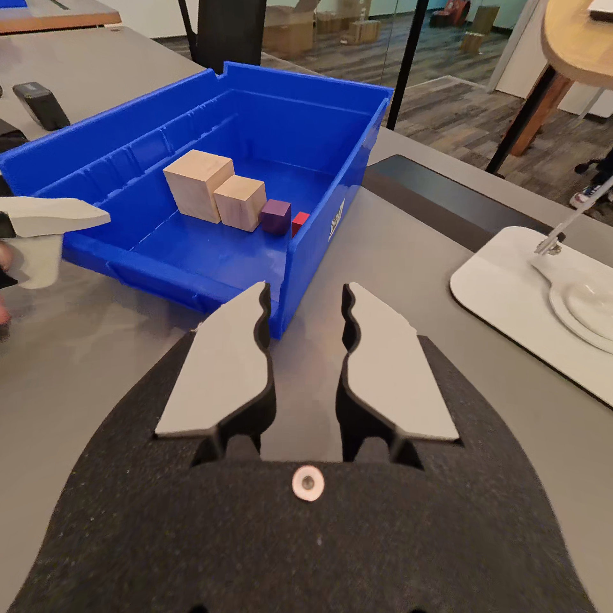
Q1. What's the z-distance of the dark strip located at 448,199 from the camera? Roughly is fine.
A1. Roughly 34 centimetres from the viewpoint.

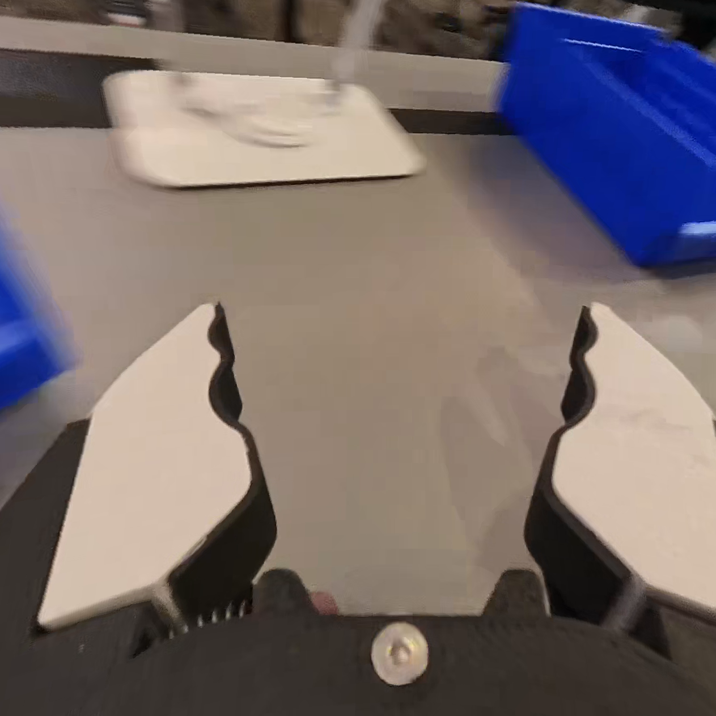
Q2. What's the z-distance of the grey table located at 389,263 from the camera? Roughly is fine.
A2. Roughly 32 centimetres from the viewpoint.

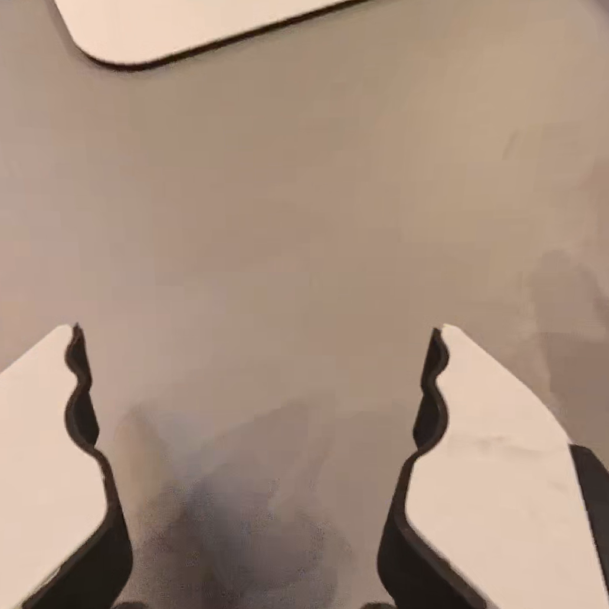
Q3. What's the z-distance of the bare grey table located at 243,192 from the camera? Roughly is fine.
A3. Roughly 20 centimetres from the viewpoint.

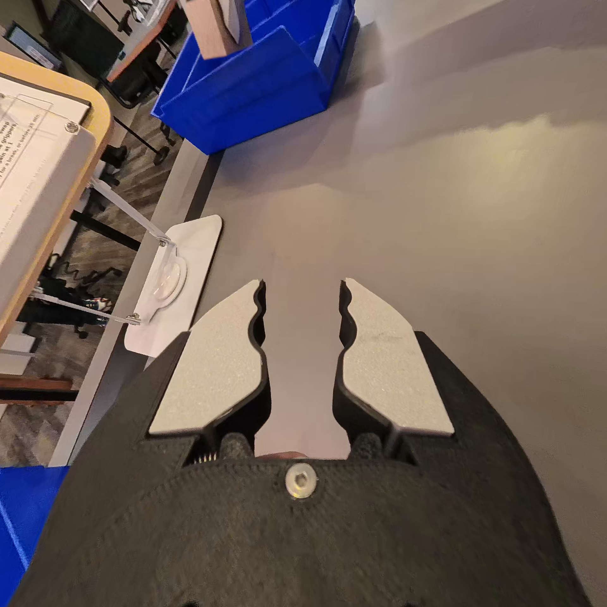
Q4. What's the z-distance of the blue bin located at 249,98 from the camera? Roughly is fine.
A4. Roughly 35 centimetres from the viewpoint.

